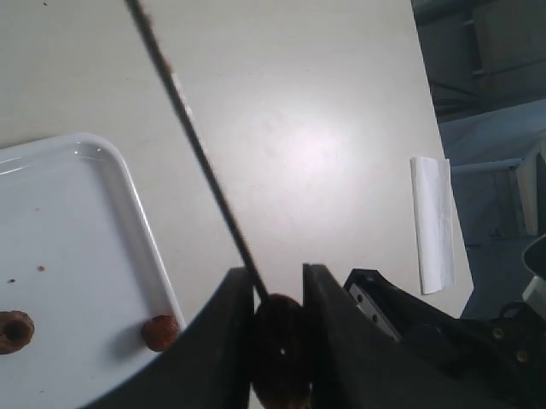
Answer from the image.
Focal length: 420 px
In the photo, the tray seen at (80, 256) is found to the left of the gripper.
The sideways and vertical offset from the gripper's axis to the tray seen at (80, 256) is 13.0 centimeters left and 7.2 centimeters down.
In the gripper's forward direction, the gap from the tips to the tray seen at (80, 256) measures 14.8 centimeters.
